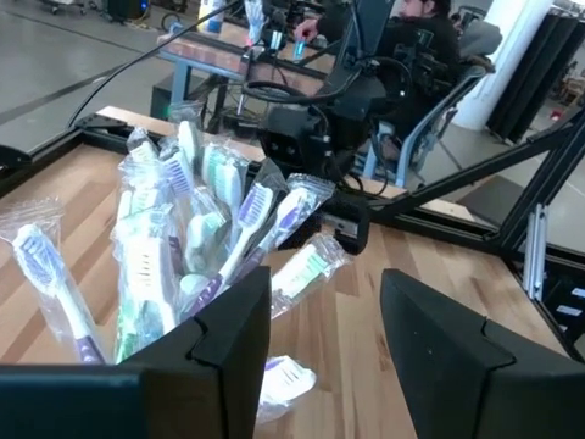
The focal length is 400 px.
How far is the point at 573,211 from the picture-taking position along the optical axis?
331.1 centimetres

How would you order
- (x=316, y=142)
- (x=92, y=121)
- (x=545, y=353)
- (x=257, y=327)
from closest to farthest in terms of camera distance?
(x=545, y=353), (x=257, y=327), (x=316, y=142), (x=92, y=121)

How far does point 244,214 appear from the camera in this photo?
259mm

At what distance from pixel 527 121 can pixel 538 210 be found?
3.990 meters

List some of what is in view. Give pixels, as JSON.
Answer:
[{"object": "person", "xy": [424, 35]}]

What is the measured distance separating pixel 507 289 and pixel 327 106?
43.0 cm

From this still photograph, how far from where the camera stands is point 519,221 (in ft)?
2.137

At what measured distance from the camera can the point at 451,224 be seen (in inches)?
28.17

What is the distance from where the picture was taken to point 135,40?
168.21 inches

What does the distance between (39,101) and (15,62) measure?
812 mm

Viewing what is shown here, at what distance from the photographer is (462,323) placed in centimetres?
7.2

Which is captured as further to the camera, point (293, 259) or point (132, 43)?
point (132, 43)

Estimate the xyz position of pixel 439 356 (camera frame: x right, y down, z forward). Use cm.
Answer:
(2.7, 2.5, 7.3)

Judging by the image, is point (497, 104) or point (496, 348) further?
point (497, 104)

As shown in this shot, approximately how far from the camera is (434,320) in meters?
0.074

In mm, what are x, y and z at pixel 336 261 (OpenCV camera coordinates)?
(24, 23, 217)

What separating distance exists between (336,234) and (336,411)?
0.156 m

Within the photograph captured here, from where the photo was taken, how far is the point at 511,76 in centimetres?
399.4
